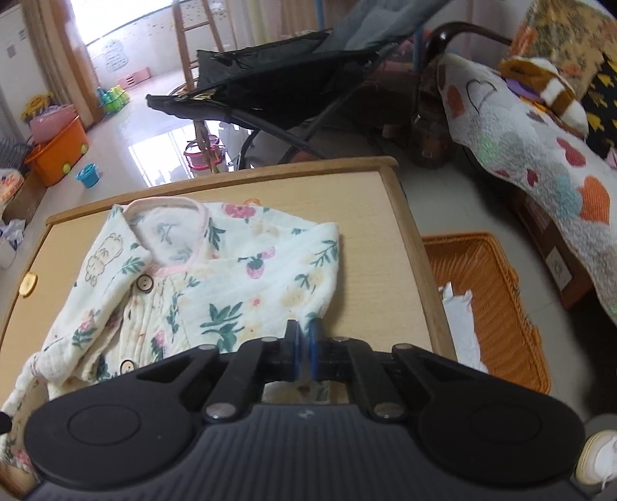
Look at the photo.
<question>Can you tell how far the point at (436, 248) is from the camera?</question>
<answer>It's roughly 58.6 cm from the lens.</answer>
<question>Can you tell how far the point at (136, 155) is from the camera?</question>
<answer>It's roughly 140.4 cm from the lens.</answer>
<question>Can you tell how far the point at (123, 305) is from the camera?</question>
<answer>It's roughly 19.9 cm from the lens.</answer>
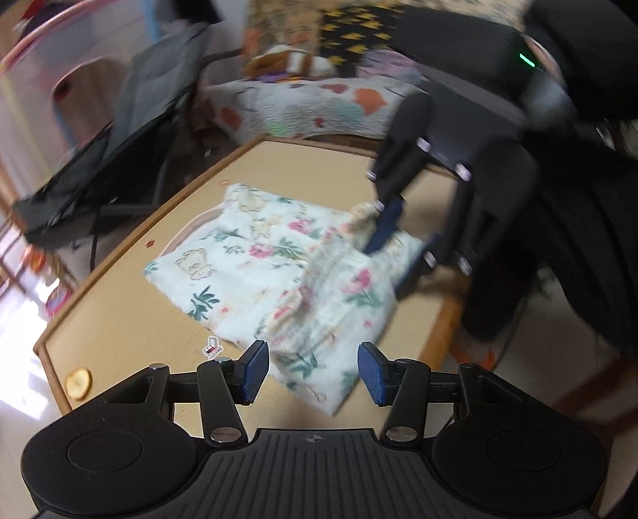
<question>Can you tell how far the point at (272, 50) is from the camera?</question>
<answer>It's roughly 101.6 cm from the lens.</answer>
<question>Can you tell how far the point at (531, 114) is from the camera?</question>
<answer>It's roughly 10.2 cm from the lens.</answer>
<question>Can you tell how far the point at (352, 157) is from the camera?</question>
<answer>It's roughly 40.3 cm from the lens.</answer>
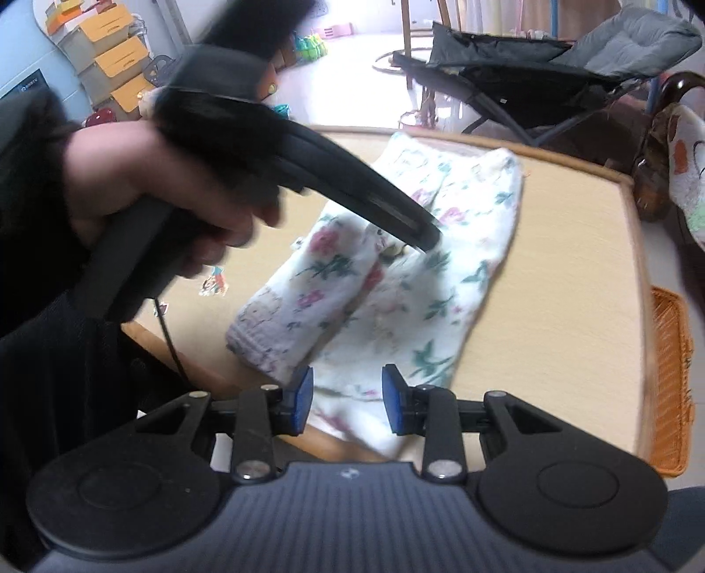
<question>Can you tell how far the point at (436, 76) is from the camera?</question>
<answer>It's roughly 61.7 cm from the lens.</answer>
<question>Can you tell how far the point at (406, 283) is from the camera?</question>
<answer>It's roughly 23.1 cm from the lens.</answer>
<question>Can you tell how far the point at (491, 401) is from the camera?</question>
<answer>It's roughly 8.9 cm from the lens.</answer>
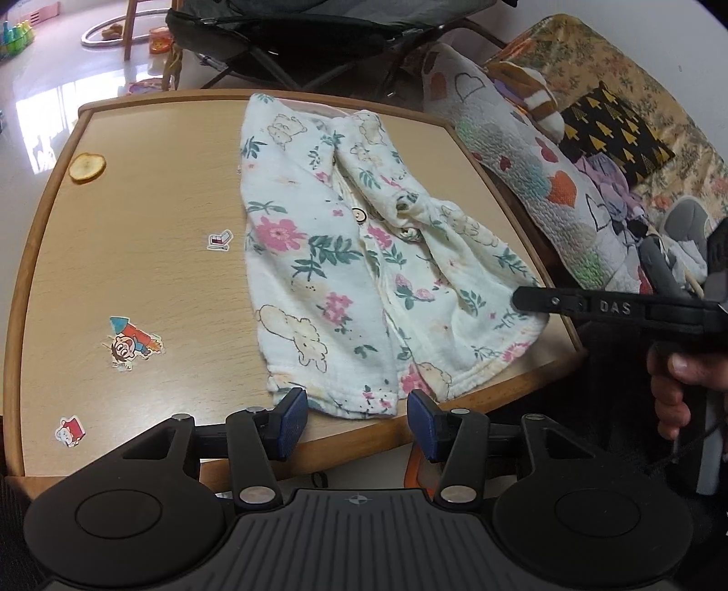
<question>Can you tell how far the point at (155, 102) is from the camera?</question>
<answer>It's roughly 26.6 cm from the lens.</answer>
<question>Can you tell how far the point at (519, 118) is from the camera?</question>
<answer>It's roughly 84.2 cm from the lens.</answer>
<question>Can you tell how far the point at (137, 318) is from the camera?</question>
<answer>It's roughly 17.4 cm from the lens.</answer>
